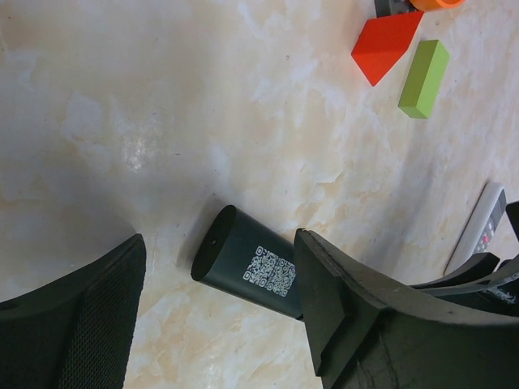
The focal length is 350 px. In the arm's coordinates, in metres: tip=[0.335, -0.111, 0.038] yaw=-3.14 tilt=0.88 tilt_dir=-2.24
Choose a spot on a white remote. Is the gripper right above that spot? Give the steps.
White remote: at (489, 210)
Where the gripper would land: (192, 225)
Offset right in the image ≈ 0.393 m
Offset up in the image ≈ -0.052 m (measured in the arm's xy plane; from this camera angle, the point appears above the landing spot)
Image right, in the arm's axes = (cos(yaw), sin(yaw)) = (cos(-3.14), sin(-3.14)) = (-1.000, -0.002)
Image up, in the arm's axes = (-sin(yaw), cos(yaw)) = (0.002, -1.000)
Move = offset right × image right + offset up × image up = 0.393 × (-1.000, -0.002) + (-0.052) × (0.002, -1.000) = (-0.393, 0.051) m
New position = tip + move = (0.335, -0.111) + (-0.393, 0.051) = (-0.058, -0.060) m
Length of the move = √((-0.393)² + 0.051²) = 0.396 m
Lined up (within 0.02 m)? 0.396 ≥ 0.02, so no
